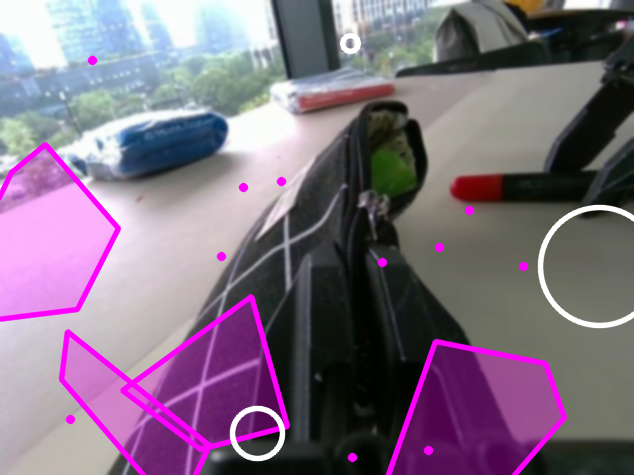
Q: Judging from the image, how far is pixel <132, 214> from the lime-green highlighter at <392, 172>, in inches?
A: 11.7
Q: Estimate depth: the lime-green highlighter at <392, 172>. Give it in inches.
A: 6.2
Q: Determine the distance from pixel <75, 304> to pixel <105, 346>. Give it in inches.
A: 2.5
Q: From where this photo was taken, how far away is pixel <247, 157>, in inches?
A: 18.0
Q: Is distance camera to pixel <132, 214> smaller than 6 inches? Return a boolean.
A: False
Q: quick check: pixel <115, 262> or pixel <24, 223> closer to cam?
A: pixel <115, 262>
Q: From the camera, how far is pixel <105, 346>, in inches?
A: 8.1
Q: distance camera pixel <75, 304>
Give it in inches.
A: 9.8
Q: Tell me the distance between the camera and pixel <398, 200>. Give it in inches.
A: 6.2
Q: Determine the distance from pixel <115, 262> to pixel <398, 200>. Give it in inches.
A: 9.0
